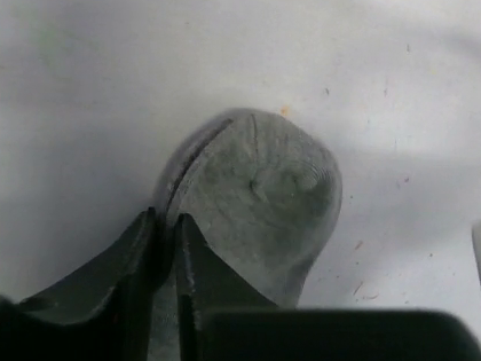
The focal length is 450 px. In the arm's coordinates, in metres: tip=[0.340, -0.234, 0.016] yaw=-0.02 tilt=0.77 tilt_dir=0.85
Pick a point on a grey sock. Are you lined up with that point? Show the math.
Grey sock: at (257, 182)
Going straight down, the gripper lands at: (161, 220)
Offset right in the picture ≈ 0.041 m
Offset up in the picture ≈ 0.006 m
Picture right, in the arm's axes = (cos(yaw), sin(yaw)) = (cos(-0.02), sin(-0.02)) = (1.000, -0.020)
Picture up, in the arm's axes = (-sin(yaw), cos(yaw)) = (0.020, 1.000)
Move = offset right × picture right + offset up × picture up = 0.041 × (1.000, -0.020) + 0.006 × (0.020, 1.000) = (0.041, 0.005) m
Goal = tip + move = (0.340, -0.234) + (0.041, 0.005) = (0.381, -0.229) m
Length of the move = √(0.041² + 0.005²) = 0.041 m
Lined up (within 0.02 m)? 0.041 ≥ 0.02, so no
